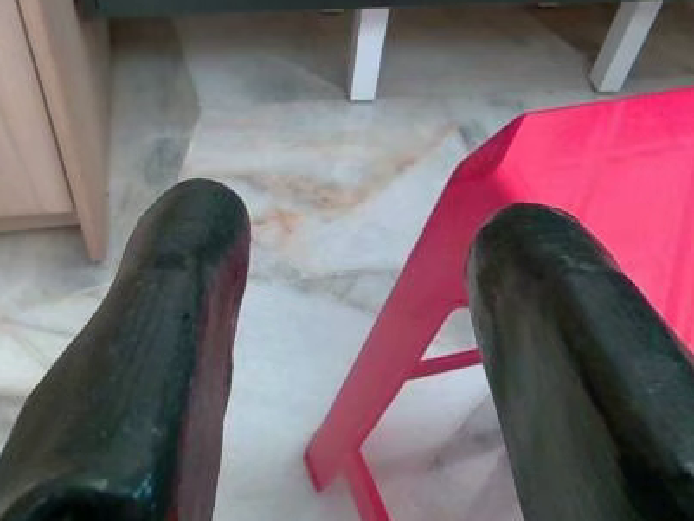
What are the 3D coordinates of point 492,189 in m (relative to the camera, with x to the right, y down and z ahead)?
(0.067, -0.033, 0.330)

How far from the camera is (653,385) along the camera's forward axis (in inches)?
2.58

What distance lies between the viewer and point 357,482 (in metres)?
0.57

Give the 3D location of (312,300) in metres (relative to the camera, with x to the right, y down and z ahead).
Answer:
(-0.039, 0.043, 0.796)

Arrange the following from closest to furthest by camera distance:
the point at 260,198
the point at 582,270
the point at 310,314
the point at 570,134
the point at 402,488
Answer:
the point at 582,270, the point at 570,134, the point at 402,488, the point at 310,314, the point at 260,198

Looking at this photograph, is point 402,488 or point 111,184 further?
point 111,184

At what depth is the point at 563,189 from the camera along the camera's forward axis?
317mm

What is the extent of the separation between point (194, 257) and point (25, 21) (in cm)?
55.6

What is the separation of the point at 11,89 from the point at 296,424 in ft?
1.33

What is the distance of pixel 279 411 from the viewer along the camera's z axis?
28.00 inches

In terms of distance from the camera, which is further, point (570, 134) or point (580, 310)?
point (570, 134)

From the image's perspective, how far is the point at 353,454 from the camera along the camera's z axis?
1.879ft

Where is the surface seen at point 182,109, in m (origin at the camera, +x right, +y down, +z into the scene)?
(-0.228, -0.209, 0.962)

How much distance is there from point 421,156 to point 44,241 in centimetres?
49.0

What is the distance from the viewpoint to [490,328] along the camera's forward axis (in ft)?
0.33

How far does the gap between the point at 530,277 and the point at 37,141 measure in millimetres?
646

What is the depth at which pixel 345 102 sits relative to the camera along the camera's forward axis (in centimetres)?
100.8

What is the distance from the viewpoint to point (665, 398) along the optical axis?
64 millimetres

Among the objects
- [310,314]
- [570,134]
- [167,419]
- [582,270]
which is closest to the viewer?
[167,419]

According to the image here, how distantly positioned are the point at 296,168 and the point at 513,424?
0.84 meters

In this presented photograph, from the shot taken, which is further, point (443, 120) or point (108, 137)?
point (443, 120)

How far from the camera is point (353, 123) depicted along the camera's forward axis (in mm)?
983

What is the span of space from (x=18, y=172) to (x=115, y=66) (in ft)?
1.28
